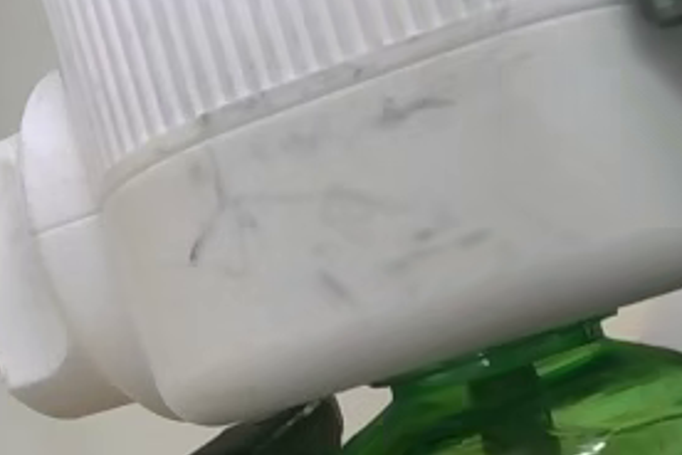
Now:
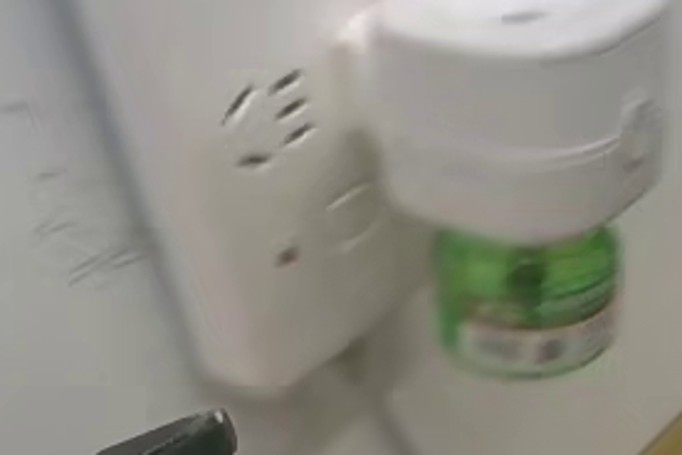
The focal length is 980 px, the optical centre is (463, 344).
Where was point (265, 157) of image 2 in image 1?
out of view
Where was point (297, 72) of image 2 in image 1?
out of view
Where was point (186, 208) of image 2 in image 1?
out of view
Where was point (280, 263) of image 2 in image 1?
out of view
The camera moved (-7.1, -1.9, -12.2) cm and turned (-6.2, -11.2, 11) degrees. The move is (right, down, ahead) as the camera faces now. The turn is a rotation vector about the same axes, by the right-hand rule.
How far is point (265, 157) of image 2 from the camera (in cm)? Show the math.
Match in image 1: out of view, so can't triangulate
Estimated depth ≈ 21.3 cm
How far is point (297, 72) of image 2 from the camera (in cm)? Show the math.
Match in image 1: out of view, so can't triangulate
Estimated depth ≈ 21.2 cm
